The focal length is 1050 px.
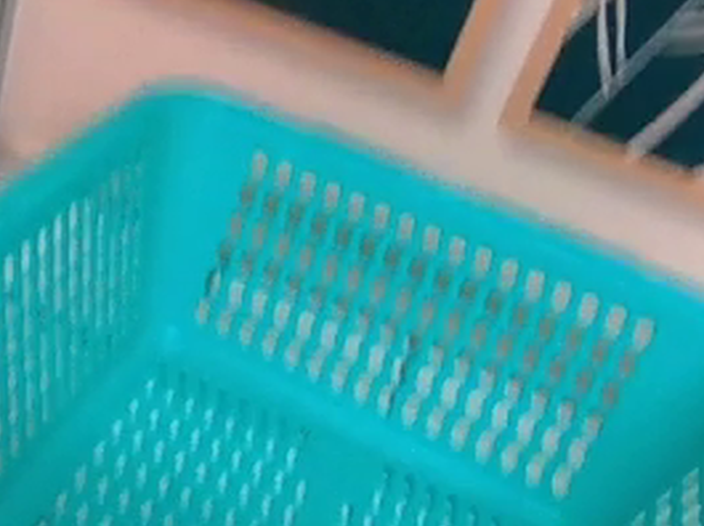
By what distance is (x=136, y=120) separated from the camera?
0.40 m

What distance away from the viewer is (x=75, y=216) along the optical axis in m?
0.36

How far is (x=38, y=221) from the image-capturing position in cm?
33.3

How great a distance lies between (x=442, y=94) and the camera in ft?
1.66

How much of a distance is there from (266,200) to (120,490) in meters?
0.12

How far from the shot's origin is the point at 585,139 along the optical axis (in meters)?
0.50

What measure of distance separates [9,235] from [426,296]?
16.6 cm

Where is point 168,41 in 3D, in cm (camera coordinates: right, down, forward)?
(-9.2, -11.2, 52.4)

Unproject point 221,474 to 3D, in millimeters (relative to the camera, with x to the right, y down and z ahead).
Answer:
(-49, 78, 390)

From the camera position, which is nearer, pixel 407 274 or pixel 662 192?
pixel 407 274

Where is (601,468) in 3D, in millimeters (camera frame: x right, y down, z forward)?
(93, 78, 425)

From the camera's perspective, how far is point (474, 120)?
509 millimetres

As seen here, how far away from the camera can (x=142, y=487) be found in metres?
0.37

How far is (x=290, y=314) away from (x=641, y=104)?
0.19 m

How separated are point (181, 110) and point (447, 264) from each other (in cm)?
11.9

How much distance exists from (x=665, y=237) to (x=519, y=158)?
0.07 meters

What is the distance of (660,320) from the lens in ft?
1.33

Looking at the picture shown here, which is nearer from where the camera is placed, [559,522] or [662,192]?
[559,522]

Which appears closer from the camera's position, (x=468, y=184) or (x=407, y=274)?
(x=407, y=274)

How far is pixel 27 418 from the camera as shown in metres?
0.35

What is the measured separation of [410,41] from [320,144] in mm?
122
